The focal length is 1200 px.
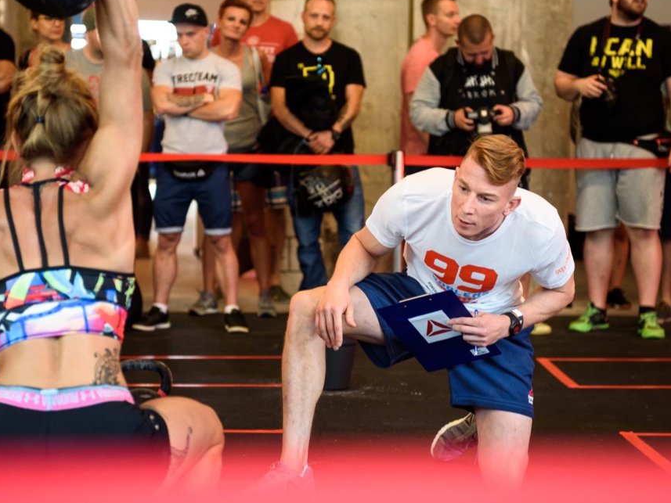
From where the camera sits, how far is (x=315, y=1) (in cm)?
738

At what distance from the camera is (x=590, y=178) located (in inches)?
282

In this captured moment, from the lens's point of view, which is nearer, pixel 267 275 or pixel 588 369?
pixel 588 369

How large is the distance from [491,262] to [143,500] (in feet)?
7.28

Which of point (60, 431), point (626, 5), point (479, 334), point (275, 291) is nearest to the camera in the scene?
point (60, 431)

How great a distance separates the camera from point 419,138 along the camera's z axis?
7.89 m

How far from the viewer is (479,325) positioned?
3.54 meters

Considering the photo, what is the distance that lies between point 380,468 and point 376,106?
478 cm

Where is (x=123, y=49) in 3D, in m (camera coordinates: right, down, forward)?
(-0.48, -0.46, 2.74)

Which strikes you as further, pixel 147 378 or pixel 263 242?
pixel 263 242

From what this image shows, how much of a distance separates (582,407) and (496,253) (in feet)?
5.82

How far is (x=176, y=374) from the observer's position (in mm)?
5735

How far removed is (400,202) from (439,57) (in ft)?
12.1

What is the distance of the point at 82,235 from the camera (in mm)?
2684

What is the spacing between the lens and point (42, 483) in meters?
1.69

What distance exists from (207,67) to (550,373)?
2756mm

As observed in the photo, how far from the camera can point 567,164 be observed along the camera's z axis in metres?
6.98

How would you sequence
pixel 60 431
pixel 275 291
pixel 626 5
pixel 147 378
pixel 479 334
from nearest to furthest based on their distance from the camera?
pixel 60 431 < pixel 479 334 < pixel 147 378 < pixel 626 5 < pixel 275 291

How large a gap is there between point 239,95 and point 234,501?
223 inches

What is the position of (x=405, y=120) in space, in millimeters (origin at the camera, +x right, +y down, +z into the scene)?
(462, -857, 7896)

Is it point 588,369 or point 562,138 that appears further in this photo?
point 562,138

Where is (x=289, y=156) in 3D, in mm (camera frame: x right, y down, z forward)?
(-273, -565, 7118)

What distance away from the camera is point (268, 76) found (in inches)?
312
